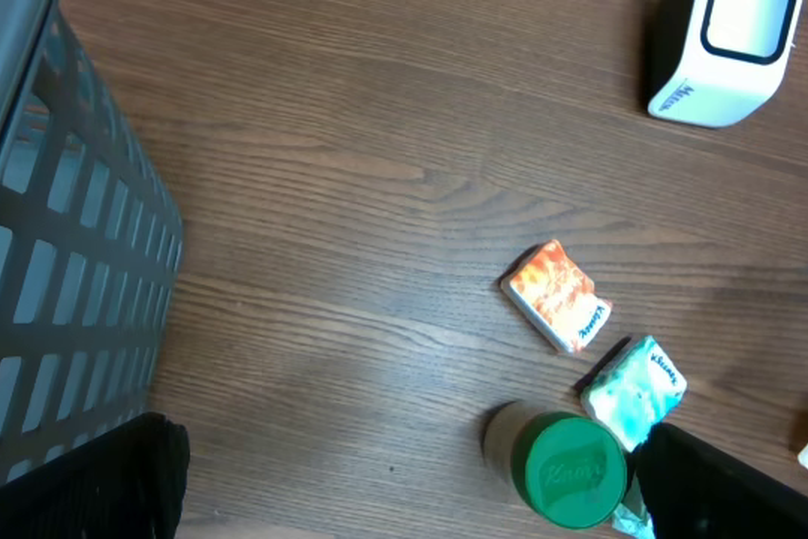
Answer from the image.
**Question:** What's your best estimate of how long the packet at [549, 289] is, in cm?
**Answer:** approximately 7.8 centimetres

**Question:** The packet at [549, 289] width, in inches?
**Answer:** approximately 2.2 inches

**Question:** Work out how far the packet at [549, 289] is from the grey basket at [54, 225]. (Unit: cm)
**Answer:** approximately 30.6 centimetres

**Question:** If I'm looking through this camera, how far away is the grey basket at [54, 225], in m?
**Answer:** approximately 0.156 metres

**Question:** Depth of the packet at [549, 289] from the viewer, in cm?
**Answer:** approximately 36.5 centimetres

